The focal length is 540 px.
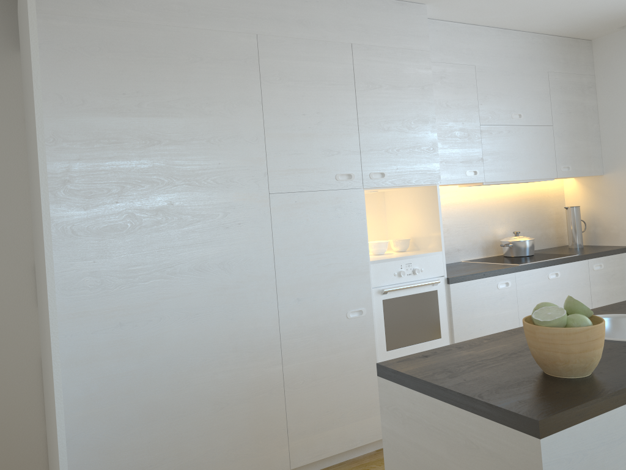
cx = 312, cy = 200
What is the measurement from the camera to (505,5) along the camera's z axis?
3.60 meters

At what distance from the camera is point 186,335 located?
2610 mm

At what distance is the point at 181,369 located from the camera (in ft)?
8.49

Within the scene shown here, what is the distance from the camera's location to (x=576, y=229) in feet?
15.1

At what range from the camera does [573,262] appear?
13.2 ft

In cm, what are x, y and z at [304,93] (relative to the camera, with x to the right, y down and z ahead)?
(-5, -59, 300)

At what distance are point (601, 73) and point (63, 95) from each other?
4182 millimetres

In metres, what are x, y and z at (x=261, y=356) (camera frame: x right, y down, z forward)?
(-0.27, 0.80, 2.79)

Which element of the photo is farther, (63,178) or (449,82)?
(449,82)

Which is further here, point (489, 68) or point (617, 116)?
point (617, 116)

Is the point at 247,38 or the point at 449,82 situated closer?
the point at 247,38

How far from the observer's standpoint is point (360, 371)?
3077 mm

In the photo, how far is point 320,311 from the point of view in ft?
9.75

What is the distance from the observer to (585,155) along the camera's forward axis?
4.49 meters

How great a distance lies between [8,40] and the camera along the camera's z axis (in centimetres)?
285

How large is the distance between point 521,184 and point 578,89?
897mm

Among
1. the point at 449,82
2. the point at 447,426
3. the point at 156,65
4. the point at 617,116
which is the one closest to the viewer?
the point at 447,426

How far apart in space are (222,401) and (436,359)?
139 cm

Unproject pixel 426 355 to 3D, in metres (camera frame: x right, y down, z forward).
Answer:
(0.36, 0.50, 1.74)

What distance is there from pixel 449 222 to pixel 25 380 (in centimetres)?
303

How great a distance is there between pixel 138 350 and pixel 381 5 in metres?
2.37

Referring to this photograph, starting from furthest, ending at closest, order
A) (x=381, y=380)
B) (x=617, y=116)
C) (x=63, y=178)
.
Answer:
(x=617, y=116) → (x=63, y=178) → (x=381, y=380)

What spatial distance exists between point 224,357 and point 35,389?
3.38 ft
